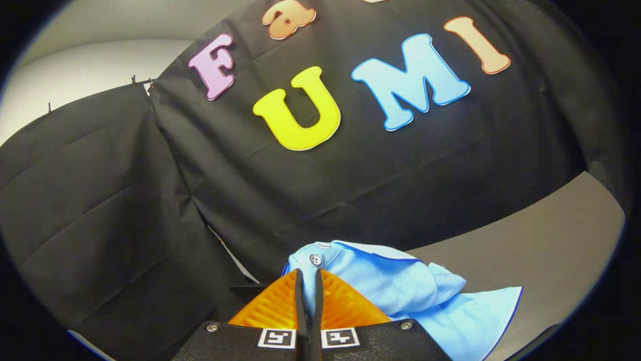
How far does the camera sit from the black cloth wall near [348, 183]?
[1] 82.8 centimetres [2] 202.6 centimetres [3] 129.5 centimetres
[1]
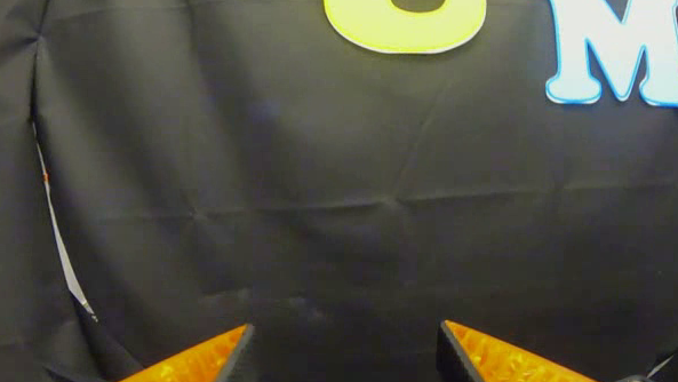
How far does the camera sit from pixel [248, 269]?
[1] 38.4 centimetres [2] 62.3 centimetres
[2]
